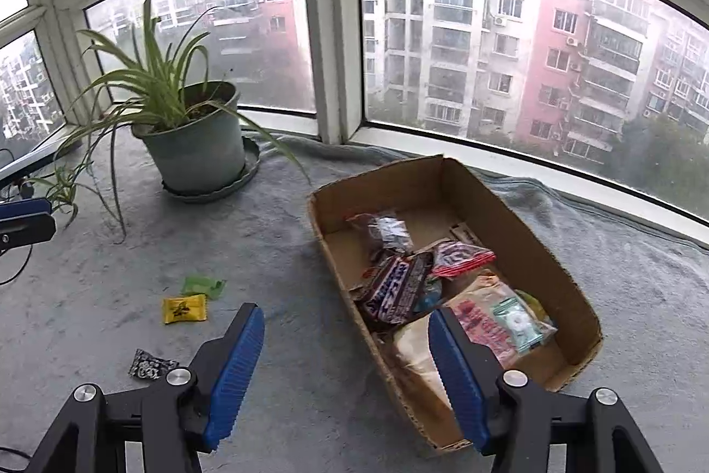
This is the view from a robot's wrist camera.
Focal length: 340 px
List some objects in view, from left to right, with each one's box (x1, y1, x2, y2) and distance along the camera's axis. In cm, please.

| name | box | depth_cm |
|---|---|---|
| black snack packet | [129, 349, 179, 380] | 25.2 |
| green plant pot | [132, 81, 245, 194] | 38.0 |
| yellow snack packet | [162, 294, 207, 324] | 30.2 |
| green snack packet | [181, 275, 225, 300] | 32.2 |
| cardboard box | [308, 155, 602, 452] | 38.3 |
| clear plastic snack package | [347, 214, 414, 262] | 31.8 |
| clear plastic snack package | [392, 272, 556, 408] | 23.4 |
| clear plastic snack package | [430, 239, 496, 278] | 26.7 |
| green snack packet | [492, 296, 542, 355] | 20.6 |

